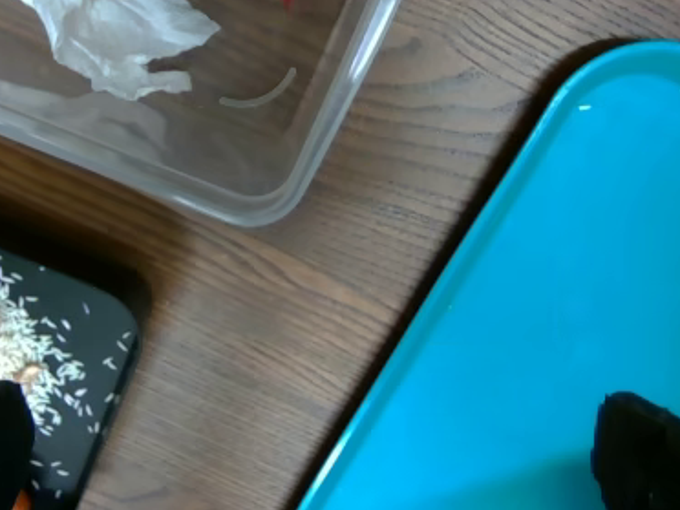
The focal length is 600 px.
Along the line the hand is pointing, how far ahead of the fingertips does the teal tray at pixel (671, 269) lie? 177 millimetres.
How far left/right must the TCP travel to sit in line with the teal tray? Roughly 176 millimetres to the right.
